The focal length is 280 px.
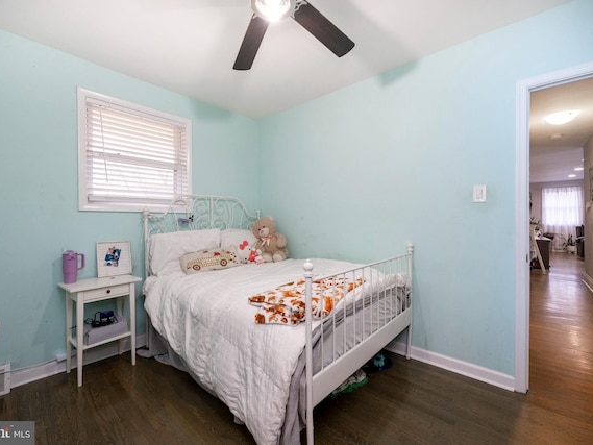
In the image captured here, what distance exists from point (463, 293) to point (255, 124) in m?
2.92

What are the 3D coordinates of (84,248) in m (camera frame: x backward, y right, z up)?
(-2.22, -1.69, -0.21)

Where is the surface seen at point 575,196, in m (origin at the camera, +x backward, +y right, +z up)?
(-8.82, 8.84, 0.82)

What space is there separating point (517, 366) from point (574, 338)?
1346mm

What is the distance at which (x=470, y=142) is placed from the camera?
200cm

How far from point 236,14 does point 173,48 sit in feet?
2.12

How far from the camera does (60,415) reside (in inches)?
63.6

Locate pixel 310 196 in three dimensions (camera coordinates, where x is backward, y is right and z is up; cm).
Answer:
(-302, 15, 28)

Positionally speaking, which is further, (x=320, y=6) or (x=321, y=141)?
(x=321, y=141)

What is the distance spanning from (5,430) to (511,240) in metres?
2.77

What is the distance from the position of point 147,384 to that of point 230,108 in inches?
108

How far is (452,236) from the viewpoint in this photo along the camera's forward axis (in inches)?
82.4

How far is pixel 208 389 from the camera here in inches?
67.5

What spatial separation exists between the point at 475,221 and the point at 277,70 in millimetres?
1984

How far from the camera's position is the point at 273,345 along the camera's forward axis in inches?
51.4

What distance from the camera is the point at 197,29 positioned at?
188 cm

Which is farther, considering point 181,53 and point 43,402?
point 181,53

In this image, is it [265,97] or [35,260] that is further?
[265,97]

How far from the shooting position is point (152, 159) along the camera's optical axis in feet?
8.71

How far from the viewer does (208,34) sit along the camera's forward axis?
1925 mm

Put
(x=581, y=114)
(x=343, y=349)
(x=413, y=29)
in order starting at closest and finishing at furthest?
(x=343, y=349) → (x=413, y=29) → (x=581, y=114)

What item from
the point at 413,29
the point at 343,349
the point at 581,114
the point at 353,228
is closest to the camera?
the point at 343,349

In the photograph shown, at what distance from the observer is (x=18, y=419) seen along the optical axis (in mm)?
1589
